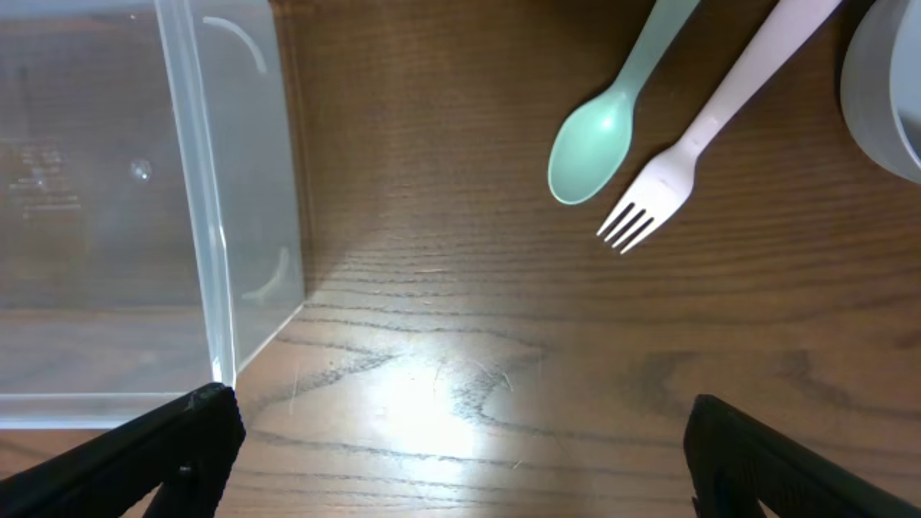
Q1. From the camera's view, to sweep the pale fork at (656, 194) away from the gripper, do you sweep to the right?
A1. Yes.

Q2. If this photo were rotated 180 degrees, would the container at (151, 279) end up right of centre?
A2. Yes.

Q3. Suppose the mint spoon at (596, 131) was the goal and the gripper had been traveling to the left as the camera sees it. Has it stopped short or overshot?
A3. Overshot.

Q4. Poking the white bowl at (881, 74) so it moves away from the image's vertical centre line: left or right side?
A4. Left.

